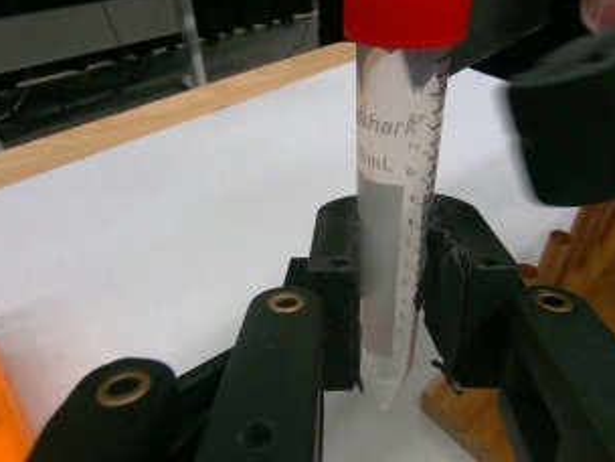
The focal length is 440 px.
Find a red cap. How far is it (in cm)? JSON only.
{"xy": [407, 11], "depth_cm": 6.0}
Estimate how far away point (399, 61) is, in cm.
6.3
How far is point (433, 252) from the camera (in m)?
0.09
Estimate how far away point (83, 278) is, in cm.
26.3
